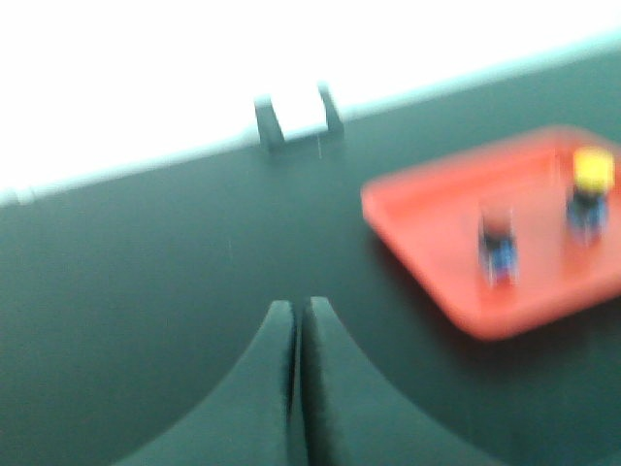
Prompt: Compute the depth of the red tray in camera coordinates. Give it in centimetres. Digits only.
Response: 62.7

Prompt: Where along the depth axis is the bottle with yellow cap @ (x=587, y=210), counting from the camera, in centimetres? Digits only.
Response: 52.0

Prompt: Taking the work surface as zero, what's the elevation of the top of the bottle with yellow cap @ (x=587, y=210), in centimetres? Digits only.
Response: 8.3

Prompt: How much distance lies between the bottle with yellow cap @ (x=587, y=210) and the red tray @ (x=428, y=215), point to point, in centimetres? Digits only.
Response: 17.7

